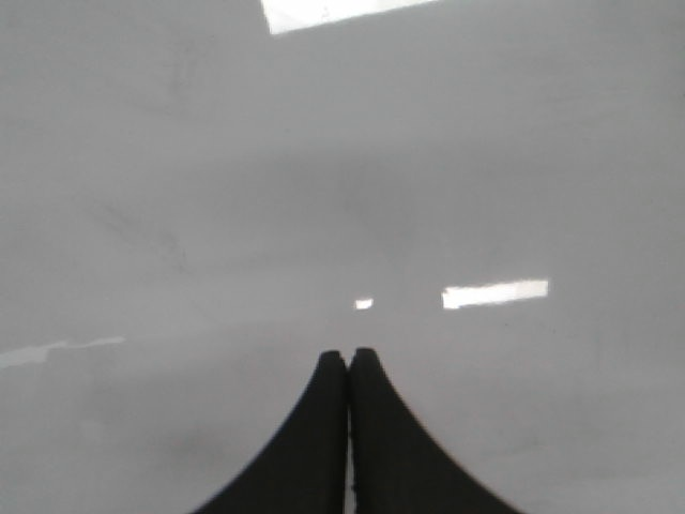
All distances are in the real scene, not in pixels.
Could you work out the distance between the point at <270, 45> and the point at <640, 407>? That's roughly 0.17 meters.
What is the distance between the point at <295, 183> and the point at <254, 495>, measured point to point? roughly 0.12 meters
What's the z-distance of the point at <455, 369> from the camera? 0.17 meters.
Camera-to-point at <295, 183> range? About 0.18 meters from the camera.
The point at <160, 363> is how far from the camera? Estimated at 0.18 meters.
